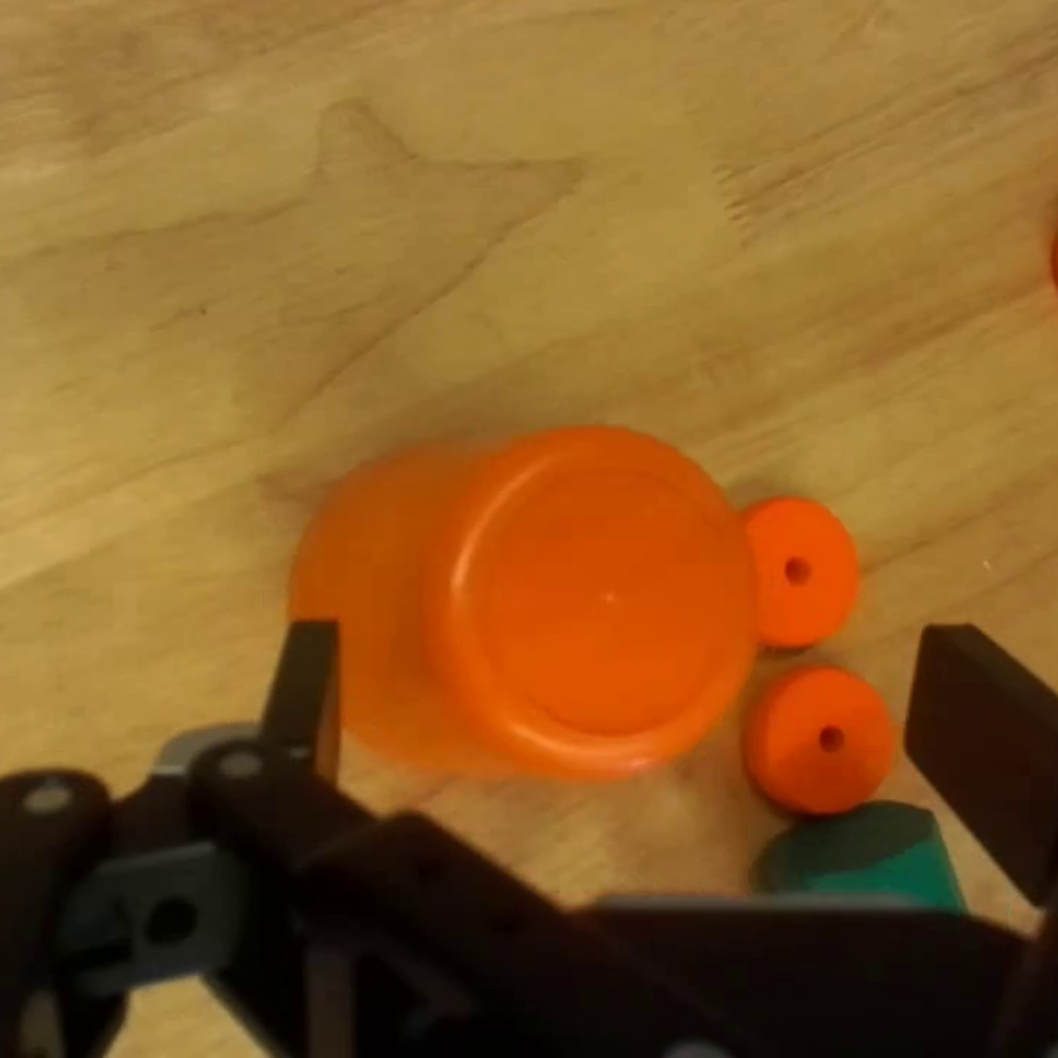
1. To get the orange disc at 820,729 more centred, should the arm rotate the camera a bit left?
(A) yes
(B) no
B
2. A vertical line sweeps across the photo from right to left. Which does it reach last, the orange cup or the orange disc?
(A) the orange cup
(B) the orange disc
A
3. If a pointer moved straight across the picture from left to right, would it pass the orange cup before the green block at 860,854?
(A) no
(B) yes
B
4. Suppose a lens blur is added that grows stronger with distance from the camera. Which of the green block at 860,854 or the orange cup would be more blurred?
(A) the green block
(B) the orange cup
A
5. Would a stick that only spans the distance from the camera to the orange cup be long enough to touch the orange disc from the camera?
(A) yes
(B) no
B
